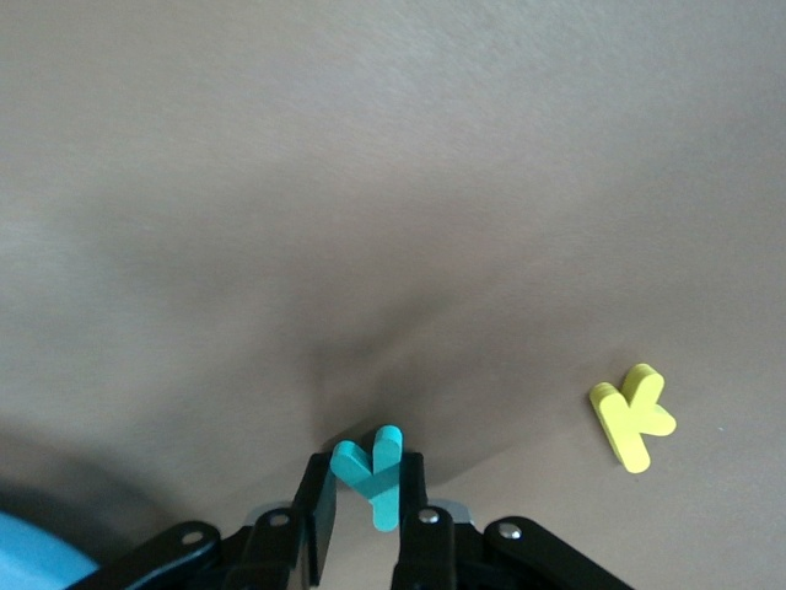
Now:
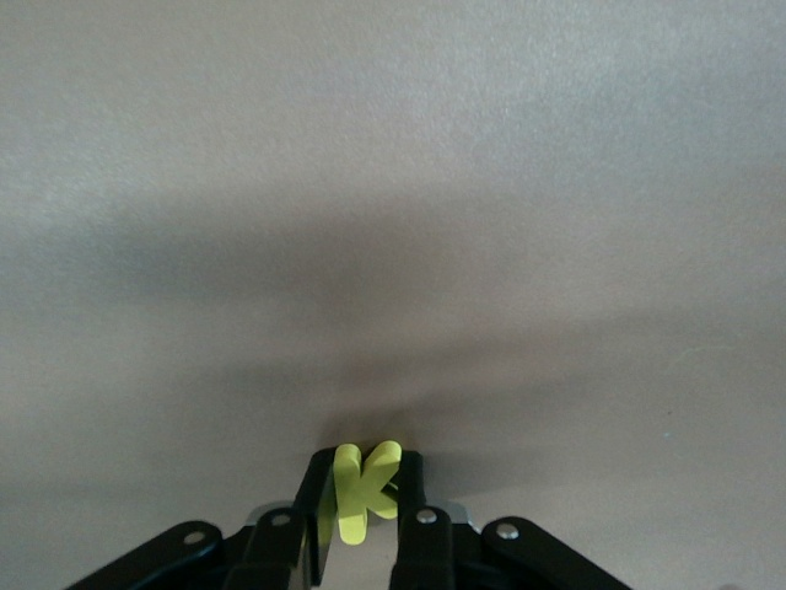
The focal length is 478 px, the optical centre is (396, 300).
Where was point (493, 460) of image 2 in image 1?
[725, 357]
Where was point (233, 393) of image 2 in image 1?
[462, 369]
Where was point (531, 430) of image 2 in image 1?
[758, 316]
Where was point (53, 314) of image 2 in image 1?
[277, 345]
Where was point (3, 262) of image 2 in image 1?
[221, 310]
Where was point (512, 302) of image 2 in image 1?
[717, 194]
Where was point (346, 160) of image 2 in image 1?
[526, 103]
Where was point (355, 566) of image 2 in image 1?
[609, 499]
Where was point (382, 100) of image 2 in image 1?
[549, 30]
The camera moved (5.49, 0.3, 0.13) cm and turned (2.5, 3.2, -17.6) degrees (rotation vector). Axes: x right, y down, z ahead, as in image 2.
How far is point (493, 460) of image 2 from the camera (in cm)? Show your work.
Same point in image 1: (725, 357)
Lens distortion: small
Corrected for the turn = (725, 357) rotated by (-2.5, -3.2, 17.6) degrees = (656, 466)
Shift in x = 656 − 493 = 163 px
Pixels from centre = 656 − 396 = 260 px
Depth = (focal length × move right − pixels from centre × move ahead) ÷ shift = (478 × 5.49 − 260 × 0.13) ÷ 163 = (2624.22 − 33.8) ÷ 163 = 2590.42 ÷ 163 = 15.9 cm
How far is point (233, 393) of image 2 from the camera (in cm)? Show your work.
Same point in image 1: (462, 369)
Lens distortion: small
Corrected for the turn = (462, 369) rotated by (-2.5, -3.2, 17.6) degrees = (409, 403)
Shift in x = 409 − 233 = 176 px
Pixels from centre = 409 − 396 = 13 px
Depth = (focal length × move right − pixels from centre × move ahead) ÷ shift = (478 × 5.49 − 13 × 0.13) ÷ 176 = (2624.22 − 1.69) ÷ 176 = 2622.53 ÷ 176 = 14.9 cm
